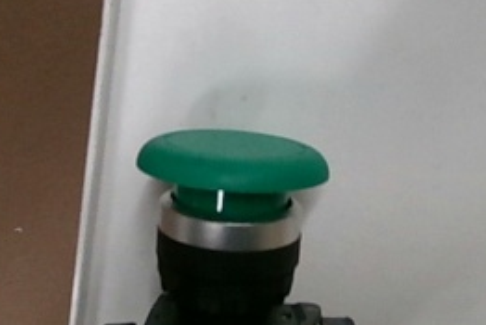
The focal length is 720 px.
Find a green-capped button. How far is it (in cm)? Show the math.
Pixel: (234, 175)
Endpoints: (151, 176), (327, 176)
Apparent size = 327 - 151 = 176 px
Real size ~ 3.4 cm
Depth = focal length * real size / apparent size = 720 * 3.4 / 176 = 13.9 cm
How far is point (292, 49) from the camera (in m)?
0.168
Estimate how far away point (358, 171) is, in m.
0.171
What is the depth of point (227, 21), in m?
0.167
